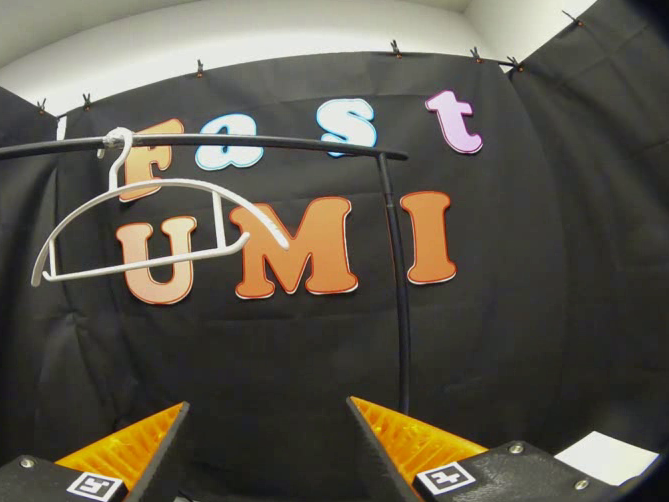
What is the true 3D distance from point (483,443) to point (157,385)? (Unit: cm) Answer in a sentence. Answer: In the real scene, point (483,443) and point (157,385) are separated by 119.4 centimetres, point to point.
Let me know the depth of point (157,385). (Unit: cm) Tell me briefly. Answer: Point (157,385) is at a depth of 87.6 centimetres.
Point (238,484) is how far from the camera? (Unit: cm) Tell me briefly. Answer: The camera's distance to point (238,484) comes out to 81.2 centimetres.
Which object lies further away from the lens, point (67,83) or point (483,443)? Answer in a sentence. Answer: Of point (67,83) and point (483,443), the more distant from the viewpoint is point (67,83).
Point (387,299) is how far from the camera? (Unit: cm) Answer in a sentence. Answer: The estimated depth of point (387,299) from the camera is 94.1 centimetres.
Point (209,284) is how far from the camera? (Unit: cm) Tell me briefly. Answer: The camera sees point (209,284) at a depth of 93.5 centimetres.
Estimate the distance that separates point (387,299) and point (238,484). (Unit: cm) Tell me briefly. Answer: From point (387,299) to point (238,484) it is 90.6 centimetres.
